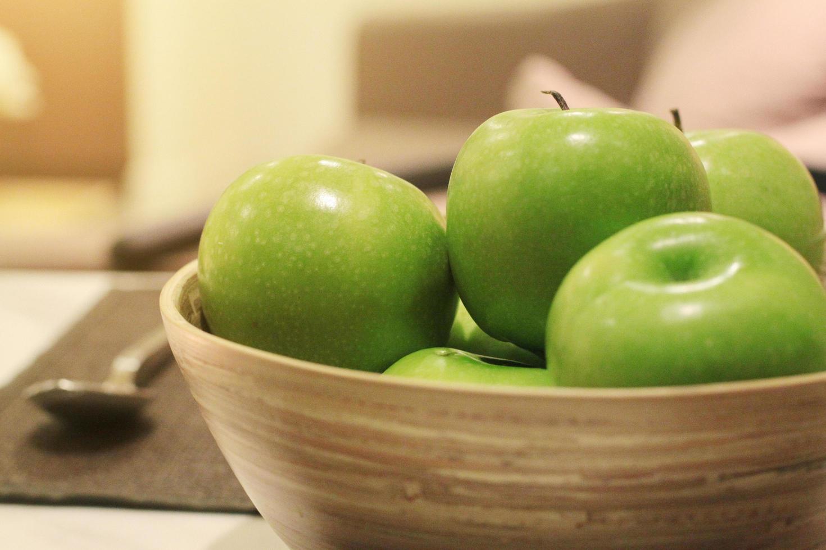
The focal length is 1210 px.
How big is the green apple near [556, 203] along its longest side?

8.6 centimetres

Please report the distance between the lens and the metal spoon near [110, 389].

52.4 centimetres

Work out how far the green apple near [556, 203] is from the camera's viewpoint.

39.4 centimetres

